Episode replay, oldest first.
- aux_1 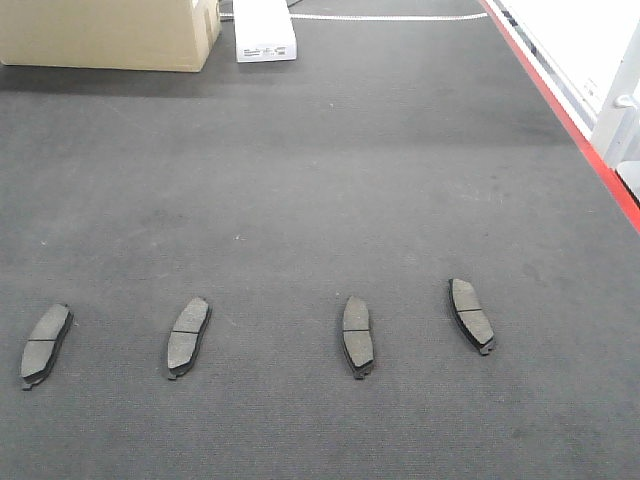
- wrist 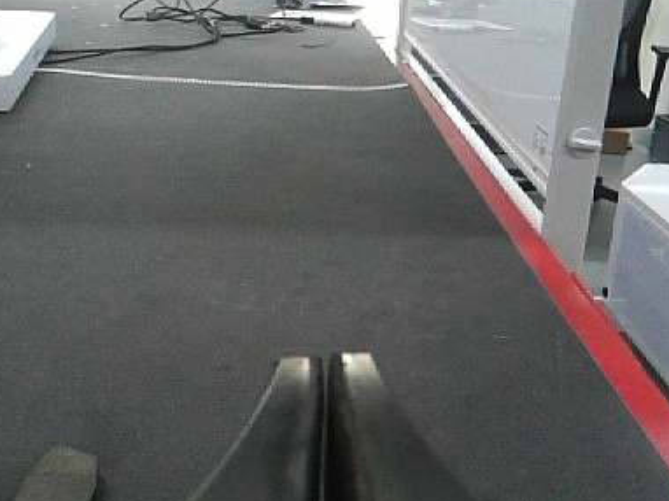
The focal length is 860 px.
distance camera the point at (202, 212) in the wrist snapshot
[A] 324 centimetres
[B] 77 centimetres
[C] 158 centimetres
[B]
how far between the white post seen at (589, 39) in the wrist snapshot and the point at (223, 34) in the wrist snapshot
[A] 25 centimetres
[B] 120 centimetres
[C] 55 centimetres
[B]
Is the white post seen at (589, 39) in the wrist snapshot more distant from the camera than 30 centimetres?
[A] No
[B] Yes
[B]
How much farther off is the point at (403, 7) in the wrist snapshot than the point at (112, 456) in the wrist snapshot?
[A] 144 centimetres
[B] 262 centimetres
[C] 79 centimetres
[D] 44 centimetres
[A]
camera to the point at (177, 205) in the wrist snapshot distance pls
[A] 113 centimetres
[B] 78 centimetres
[B]
